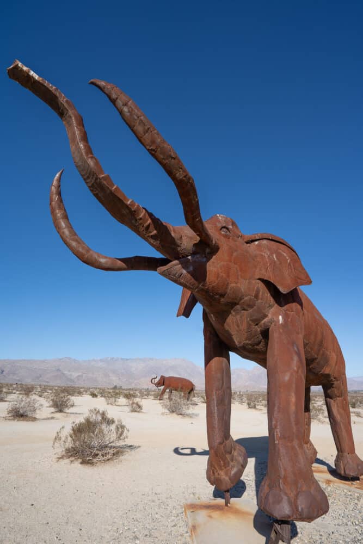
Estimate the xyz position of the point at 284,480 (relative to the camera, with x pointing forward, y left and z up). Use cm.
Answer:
(246, -78, -156)

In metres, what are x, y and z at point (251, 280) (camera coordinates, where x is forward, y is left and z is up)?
(2.95, -0.62, -0.08)

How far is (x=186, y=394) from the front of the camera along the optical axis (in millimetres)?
20797

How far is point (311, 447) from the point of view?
5.24 m

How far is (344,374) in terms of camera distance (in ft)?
15.7

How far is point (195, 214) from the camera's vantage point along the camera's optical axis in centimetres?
223

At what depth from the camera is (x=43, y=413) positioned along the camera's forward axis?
14.2 meters

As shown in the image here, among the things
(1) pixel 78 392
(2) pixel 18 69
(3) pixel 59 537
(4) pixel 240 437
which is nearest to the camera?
(2) pixel 18 69

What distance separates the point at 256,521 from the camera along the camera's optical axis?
3529mm

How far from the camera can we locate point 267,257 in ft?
10.5

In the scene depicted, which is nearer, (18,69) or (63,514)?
(18,69)

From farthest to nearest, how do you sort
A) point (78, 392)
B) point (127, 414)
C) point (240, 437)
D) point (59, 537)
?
1. point (78, 392)
2. point (127, 414)
3. point (240, 437)
4. point (59, 537)

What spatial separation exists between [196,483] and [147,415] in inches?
410

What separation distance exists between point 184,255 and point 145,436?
29.0ft

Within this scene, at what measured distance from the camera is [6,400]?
17.9 m

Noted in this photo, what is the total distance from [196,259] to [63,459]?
617 cm

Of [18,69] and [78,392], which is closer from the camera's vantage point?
[18,69]

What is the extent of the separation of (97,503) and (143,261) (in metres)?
3.78

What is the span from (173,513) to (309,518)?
235 centimetres

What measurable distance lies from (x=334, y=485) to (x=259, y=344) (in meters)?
3.31

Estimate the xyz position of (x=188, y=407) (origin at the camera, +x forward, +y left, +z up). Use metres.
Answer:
(17.31, -0.37, -7.15)

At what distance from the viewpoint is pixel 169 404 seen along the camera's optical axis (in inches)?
650

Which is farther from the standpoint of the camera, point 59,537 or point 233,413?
point 233,413
